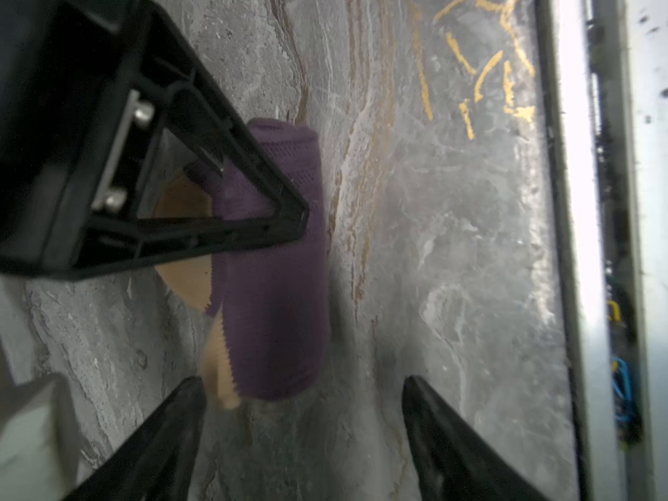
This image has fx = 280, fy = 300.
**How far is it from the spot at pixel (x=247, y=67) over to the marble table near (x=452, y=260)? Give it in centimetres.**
12.9 centimetres

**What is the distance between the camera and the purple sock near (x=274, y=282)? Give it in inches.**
4.3 inches

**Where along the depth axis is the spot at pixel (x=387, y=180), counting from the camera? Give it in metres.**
0.128 metres

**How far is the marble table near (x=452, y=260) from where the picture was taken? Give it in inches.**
5.1 inches

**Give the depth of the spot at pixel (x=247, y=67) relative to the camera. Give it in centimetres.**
13.3 centimetres

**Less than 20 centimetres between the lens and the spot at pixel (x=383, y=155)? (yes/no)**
Yes

